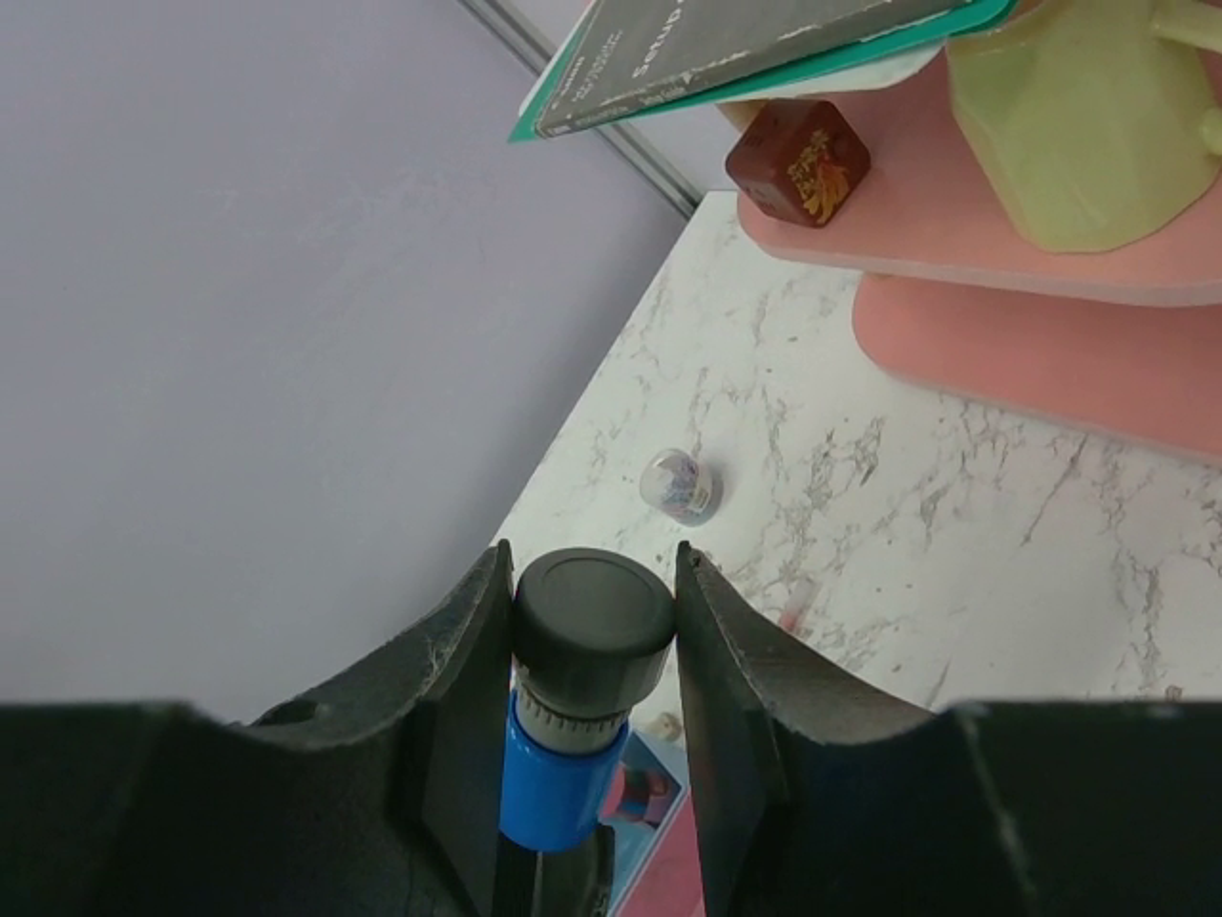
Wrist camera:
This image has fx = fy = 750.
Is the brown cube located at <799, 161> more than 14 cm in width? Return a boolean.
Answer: False
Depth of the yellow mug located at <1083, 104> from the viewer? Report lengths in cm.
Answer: 27.4 cm
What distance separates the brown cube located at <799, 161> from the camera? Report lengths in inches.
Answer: 17.1 in
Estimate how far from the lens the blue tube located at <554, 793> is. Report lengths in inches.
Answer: 6.2 in
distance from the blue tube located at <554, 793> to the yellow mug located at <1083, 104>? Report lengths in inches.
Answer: 11.8 in
